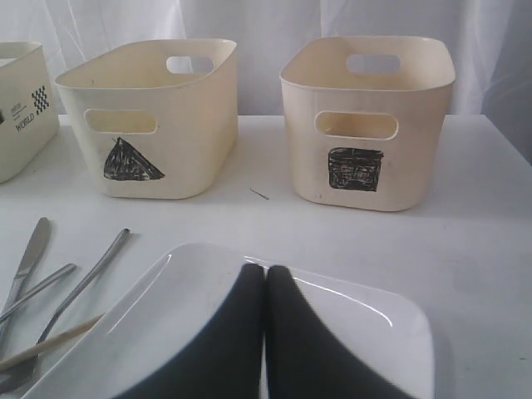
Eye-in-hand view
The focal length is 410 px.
If this photo were flipped top-to-bottom, on which side of centre would the large white plate seen at <158, 317> be: right or left?
A) right
B) left
B
Could the gripper sweep through the whole right half of the photo and hit the knife seen at <39, 238>?
A) yes
B) no
B
